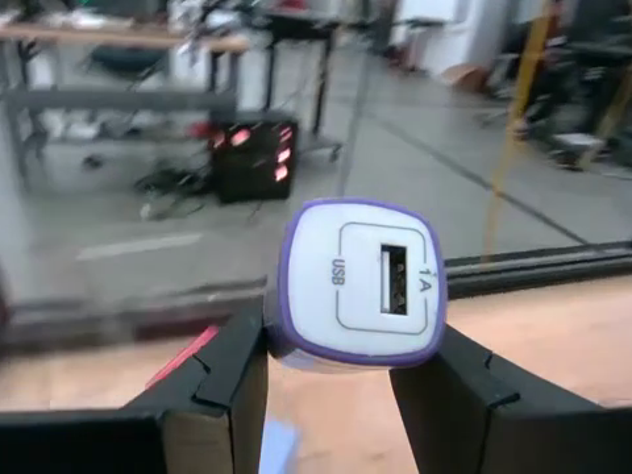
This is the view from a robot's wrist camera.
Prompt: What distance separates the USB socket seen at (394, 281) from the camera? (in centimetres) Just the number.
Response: 8

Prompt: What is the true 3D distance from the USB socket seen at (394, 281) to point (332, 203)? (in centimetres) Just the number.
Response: 2

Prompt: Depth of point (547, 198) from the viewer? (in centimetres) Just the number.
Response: 315

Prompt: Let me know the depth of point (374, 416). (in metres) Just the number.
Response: 0.29

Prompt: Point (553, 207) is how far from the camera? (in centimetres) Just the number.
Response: 301

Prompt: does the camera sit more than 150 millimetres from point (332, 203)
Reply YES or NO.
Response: NO

